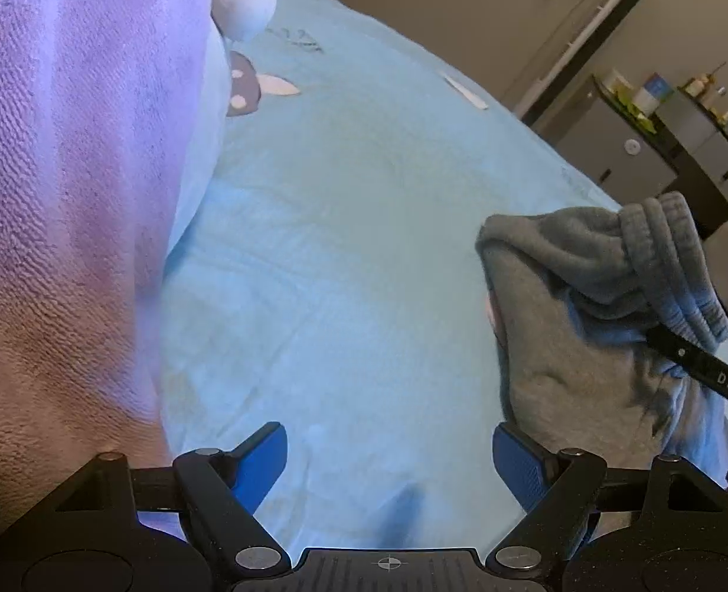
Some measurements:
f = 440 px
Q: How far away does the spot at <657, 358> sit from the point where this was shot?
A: The spot at <657, 358> sits about 0.254 m away.
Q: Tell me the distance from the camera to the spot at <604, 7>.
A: 1.095 m, roughly.
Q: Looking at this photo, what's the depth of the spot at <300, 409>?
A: Its depth is about 0.185 m.
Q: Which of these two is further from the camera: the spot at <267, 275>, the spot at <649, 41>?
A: It's the spot at <649, 41>.
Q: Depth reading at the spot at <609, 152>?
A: About 1.257 m.
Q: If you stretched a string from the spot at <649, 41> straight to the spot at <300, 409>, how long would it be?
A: Roughly 1.830 m in a straight line.
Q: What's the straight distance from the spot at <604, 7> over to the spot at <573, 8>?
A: approx 0.287 m
